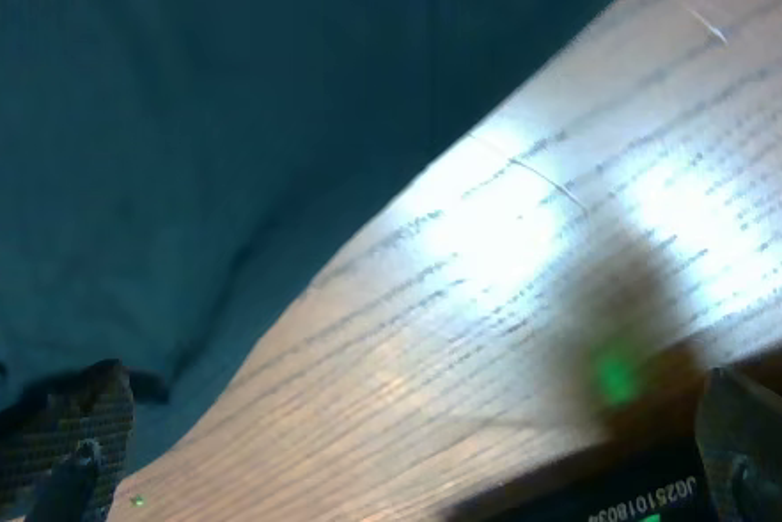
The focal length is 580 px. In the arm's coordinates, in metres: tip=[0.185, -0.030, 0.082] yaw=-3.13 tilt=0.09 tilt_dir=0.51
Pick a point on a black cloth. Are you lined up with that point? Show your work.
Black cloth: pixel (220, 50)
Going straight down, the gripper lands at: (442, 168)
Error right in the picture ≈ -0.067 m
Error up in the picture ≈ 0.037 m
Picture right, in the arm's axes = (cos(yaw), sin(yaw)) = (cos(-3.13), sin(-3.13)) = (-1.000, -0.012)
Picture up, in the arm's axes = (-sin(yaw), cos(yaw)) = (0.012, -1.000)
Move = error right · picture right + error up · picture up = -0.067 · (-1.000, -0.012) + 0.037 · (0.012, -1.000) = (0.067, -0.036) m
Goal = tip + move = (0.185, -0.030) + (0.067, -0.036) = (0.252, -0.066) m
Distance to move = √(0.067² + (-0.036)²) = 0.076 m
Lined up (within 0.02 m)? 0.076 ≥ 0.02, so no
